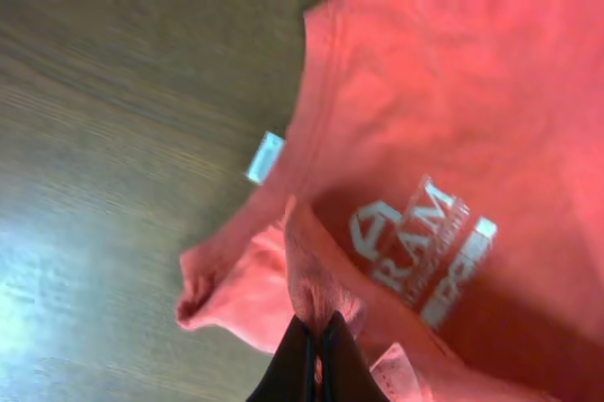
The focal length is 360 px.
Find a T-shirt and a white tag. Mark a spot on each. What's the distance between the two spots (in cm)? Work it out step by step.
T-shirt: at (479, 161), depth ≈ 25.3 cm
White tag: at (272, 143), depth ≈ 24.5 cm
Offset in the image plane ≈ 14.4 cm
Depth offset = 25.3 - 24.5 = 0.8 cm
Distance = sqrt(offset in the image plane^2 + depth offset^2) = sqrt(14.4^2 + 0.8^2) = 14.4 cm
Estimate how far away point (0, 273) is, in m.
0.24
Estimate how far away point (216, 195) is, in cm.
24.7
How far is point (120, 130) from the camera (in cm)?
23.7
